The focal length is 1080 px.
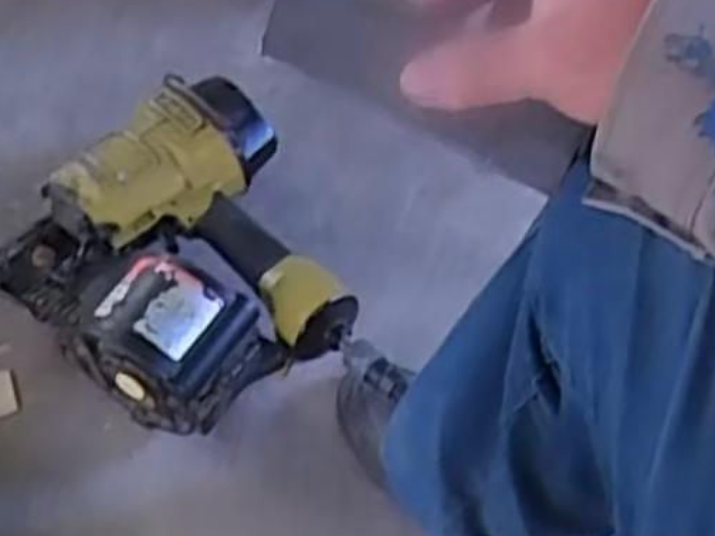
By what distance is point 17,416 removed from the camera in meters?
0.917

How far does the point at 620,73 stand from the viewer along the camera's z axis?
1.368 ft

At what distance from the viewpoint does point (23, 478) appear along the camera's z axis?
889mm

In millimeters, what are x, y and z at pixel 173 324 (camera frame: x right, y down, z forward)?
(-142, 44, 828)

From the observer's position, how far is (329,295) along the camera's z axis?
2.873 ft

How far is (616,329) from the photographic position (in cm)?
51.0

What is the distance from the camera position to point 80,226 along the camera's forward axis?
3.022ft

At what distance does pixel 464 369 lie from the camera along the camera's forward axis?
2.298 feet

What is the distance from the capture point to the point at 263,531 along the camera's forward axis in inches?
32.96

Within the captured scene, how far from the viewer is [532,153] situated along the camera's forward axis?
1.474 feet
